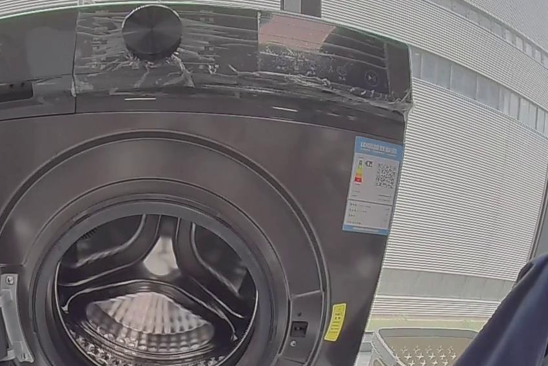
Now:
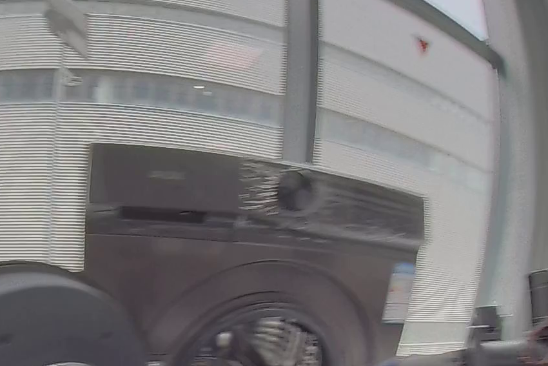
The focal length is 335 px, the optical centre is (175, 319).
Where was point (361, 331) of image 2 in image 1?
[306, 239]
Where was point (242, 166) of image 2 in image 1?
[80, 18]
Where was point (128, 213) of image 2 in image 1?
out of view
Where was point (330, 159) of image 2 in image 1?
hidden
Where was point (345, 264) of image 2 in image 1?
[259, 135]
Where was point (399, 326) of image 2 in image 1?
[375, 239]
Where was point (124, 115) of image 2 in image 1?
hidden
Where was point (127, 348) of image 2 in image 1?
out of view
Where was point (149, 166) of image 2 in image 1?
out of view
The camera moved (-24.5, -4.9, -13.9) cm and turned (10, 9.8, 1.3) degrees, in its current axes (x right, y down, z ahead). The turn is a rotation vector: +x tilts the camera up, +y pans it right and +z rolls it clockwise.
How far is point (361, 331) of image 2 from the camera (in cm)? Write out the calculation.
Same point in image 1: (306, 239)
Lens distortion: too large to triangulate
Depth ≈ 54.4 cm
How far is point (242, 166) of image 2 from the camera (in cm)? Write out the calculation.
Same point in image 1: (80, 18)
Lens distortion: too large to triangulate
Depth ≈ 43.3 cm
